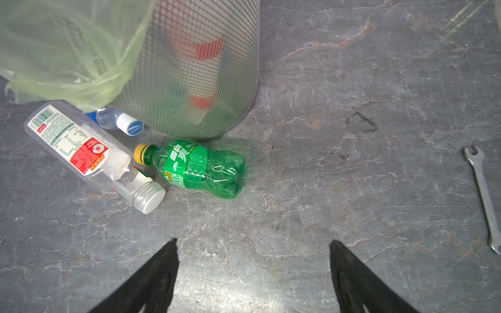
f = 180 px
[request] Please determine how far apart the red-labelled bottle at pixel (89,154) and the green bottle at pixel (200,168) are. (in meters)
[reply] About 0.155 meters
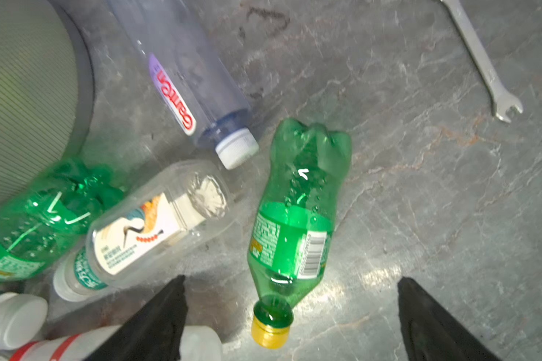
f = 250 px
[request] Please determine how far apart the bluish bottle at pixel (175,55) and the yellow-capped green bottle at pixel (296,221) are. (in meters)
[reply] About 0.147 meters
